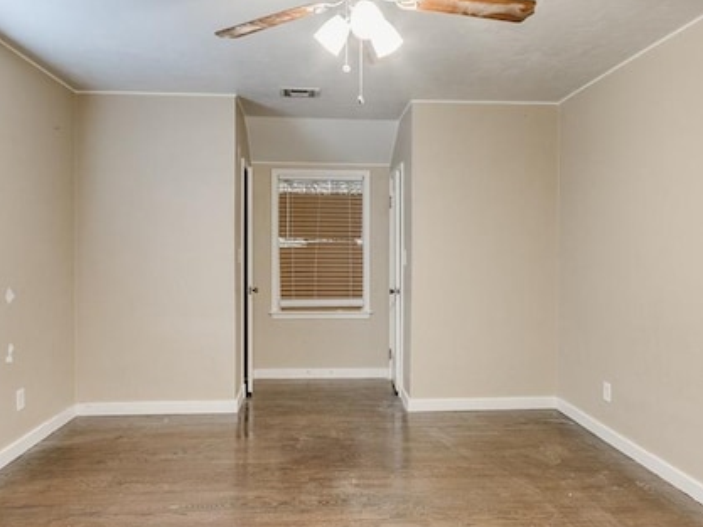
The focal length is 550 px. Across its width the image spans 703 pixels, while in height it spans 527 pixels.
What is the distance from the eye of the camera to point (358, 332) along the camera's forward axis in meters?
5.46

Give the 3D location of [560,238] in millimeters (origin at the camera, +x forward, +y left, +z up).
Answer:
(4329, -1608, 203)

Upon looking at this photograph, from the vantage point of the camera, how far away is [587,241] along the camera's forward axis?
12.8 ft

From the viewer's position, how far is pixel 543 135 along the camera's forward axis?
4.34 m

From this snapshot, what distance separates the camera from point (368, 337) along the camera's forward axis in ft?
18.0

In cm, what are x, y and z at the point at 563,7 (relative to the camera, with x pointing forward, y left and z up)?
(256, -99, 120)

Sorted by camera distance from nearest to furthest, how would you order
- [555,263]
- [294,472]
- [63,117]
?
[294,472], [63,117], [555,263]

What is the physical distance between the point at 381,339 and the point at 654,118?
3.16 metres

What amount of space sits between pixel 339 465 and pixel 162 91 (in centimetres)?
285

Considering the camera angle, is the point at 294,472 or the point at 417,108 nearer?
the point at 294,472

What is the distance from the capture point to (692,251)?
2876mm

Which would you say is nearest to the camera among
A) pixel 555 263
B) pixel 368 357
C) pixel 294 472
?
pixel 294 472

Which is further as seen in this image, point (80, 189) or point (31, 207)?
point (80, 189)

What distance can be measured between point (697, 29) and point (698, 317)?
4.70ft

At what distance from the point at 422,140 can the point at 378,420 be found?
213 centimetres

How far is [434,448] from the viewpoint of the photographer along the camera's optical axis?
11.5ft

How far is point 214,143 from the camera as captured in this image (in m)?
4.01

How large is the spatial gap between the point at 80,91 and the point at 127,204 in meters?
0.90

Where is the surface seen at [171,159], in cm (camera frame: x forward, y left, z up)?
(400, 136, 79)

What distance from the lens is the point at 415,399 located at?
4.28 meters

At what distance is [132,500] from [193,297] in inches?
64.2

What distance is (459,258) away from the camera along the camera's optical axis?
429 cm

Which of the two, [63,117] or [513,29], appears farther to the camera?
[63,117]
